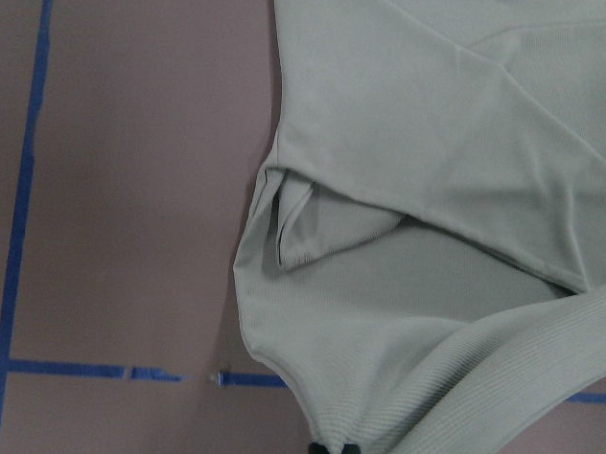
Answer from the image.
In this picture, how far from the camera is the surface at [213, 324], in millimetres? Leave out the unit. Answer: 374
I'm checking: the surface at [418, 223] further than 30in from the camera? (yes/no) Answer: No
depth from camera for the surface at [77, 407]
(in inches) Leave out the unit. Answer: 13.8
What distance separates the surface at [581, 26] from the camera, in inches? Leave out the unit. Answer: 17.5
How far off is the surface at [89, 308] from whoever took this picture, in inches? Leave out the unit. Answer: 14.1
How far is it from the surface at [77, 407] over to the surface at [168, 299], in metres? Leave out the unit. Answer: 0.108
